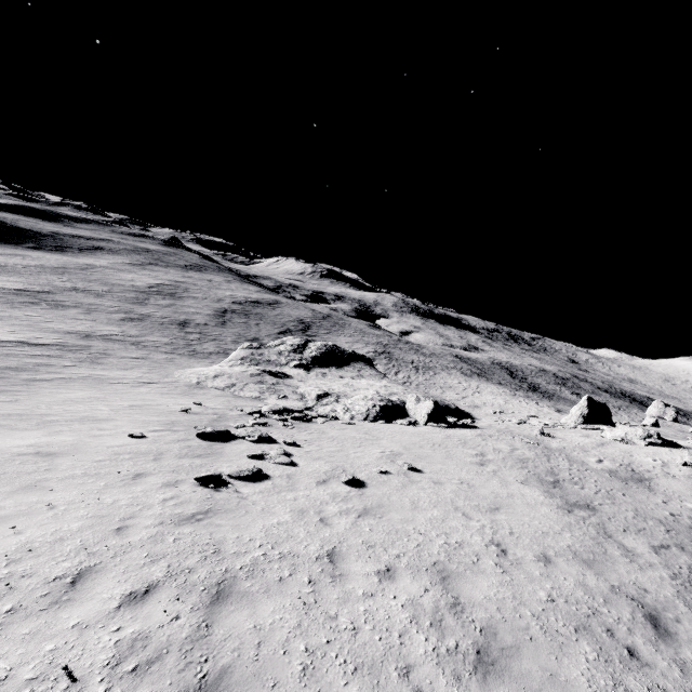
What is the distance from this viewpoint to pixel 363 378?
41.6 metres

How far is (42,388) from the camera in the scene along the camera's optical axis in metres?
17.9

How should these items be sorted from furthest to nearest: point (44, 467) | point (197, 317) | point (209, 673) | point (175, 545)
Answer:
point (197, 317)
point (44, 467)
point (175, 545)
point (209, 673)

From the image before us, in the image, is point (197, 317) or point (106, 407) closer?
point (106, 407)

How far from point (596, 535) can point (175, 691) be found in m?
10.6

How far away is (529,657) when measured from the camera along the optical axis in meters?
5.18

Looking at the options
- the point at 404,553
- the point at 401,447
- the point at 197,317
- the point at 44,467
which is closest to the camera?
the point at 404,553

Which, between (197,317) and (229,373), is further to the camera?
(197,317)

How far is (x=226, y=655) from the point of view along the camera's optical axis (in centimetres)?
439

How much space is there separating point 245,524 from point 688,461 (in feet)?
75.4

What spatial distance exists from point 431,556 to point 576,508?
7084 millimetres

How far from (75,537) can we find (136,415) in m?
10.6

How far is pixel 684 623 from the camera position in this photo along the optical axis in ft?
21.9

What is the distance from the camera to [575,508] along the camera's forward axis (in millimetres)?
11352

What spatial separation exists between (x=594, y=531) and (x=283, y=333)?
210 ft

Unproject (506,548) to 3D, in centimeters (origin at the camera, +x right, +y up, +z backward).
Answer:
(377, -476, -812)

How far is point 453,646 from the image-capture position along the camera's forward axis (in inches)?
202

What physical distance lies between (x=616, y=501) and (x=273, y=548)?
12.8 m

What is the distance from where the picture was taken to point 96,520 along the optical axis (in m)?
6.94

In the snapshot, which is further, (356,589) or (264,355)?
(264,355)

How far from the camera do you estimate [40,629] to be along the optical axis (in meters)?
4.38

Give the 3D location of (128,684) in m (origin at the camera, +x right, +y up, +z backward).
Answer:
(-2.43, -3.78, -3.86)

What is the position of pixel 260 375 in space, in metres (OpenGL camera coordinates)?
(-7.81, -2.70, -31.42)
